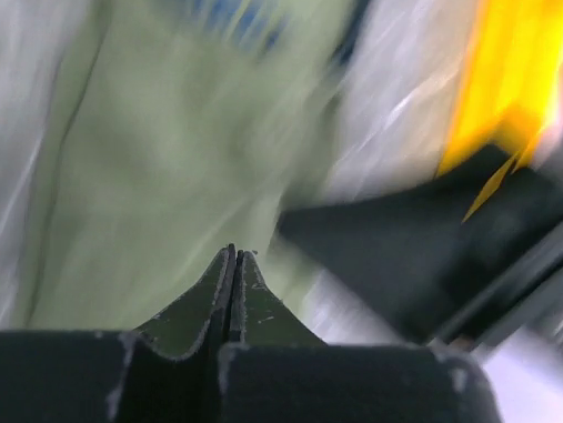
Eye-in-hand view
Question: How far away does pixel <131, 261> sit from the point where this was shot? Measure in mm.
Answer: 264

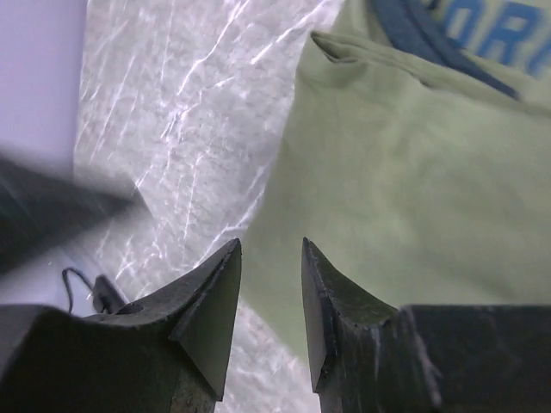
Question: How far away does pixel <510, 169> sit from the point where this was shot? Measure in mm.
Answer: 173

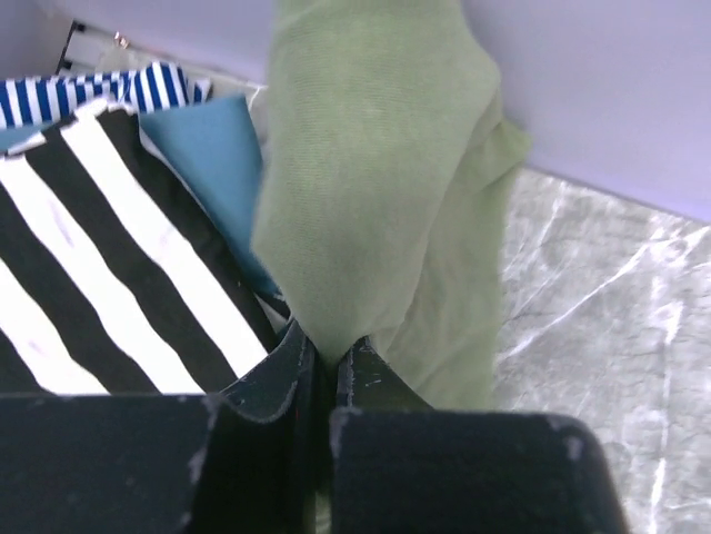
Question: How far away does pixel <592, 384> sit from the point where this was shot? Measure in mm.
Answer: 301

